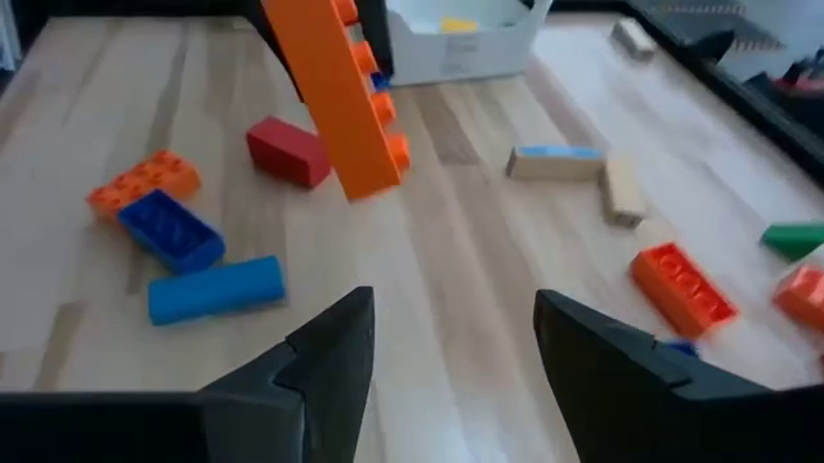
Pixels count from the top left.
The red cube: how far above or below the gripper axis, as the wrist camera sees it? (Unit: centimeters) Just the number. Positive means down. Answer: -0.6
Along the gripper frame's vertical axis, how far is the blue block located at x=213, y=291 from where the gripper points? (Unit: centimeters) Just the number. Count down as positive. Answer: 6.3
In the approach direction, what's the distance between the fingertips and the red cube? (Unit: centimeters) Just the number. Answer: 21.6
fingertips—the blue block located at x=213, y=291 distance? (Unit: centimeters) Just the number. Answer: 19.4
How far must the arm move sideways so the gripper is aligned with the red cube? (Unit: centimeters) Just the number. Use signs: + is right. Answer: -11.0
